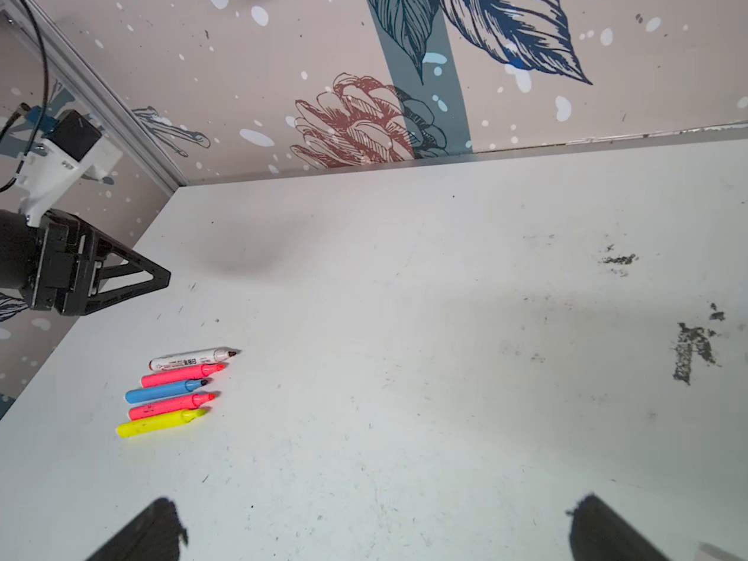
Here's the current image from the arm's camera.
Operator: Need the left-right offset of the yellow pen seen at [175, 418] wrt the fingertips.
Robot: Best guess: 21.8 cm left.
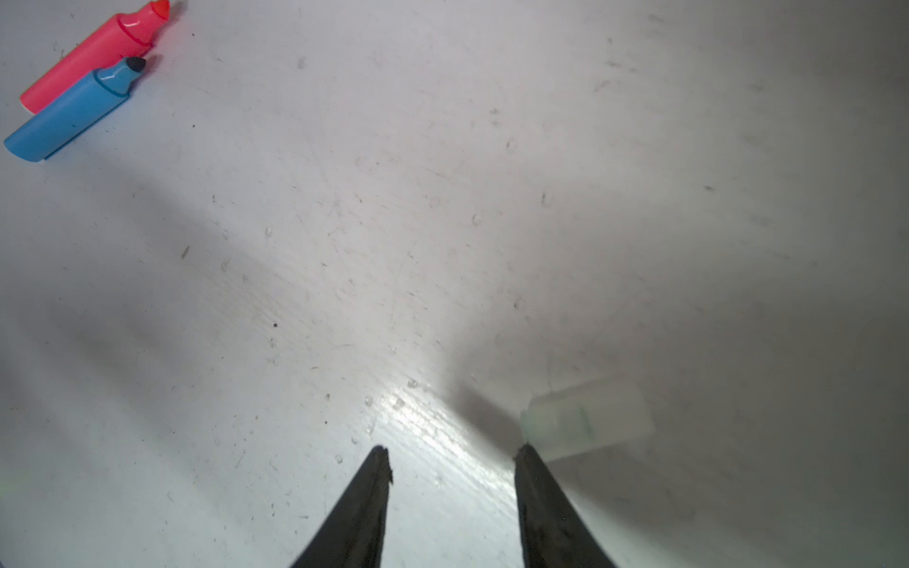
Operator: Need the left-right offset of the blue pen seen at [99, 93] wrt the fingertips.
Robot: Best guess: 18.1 cm left.
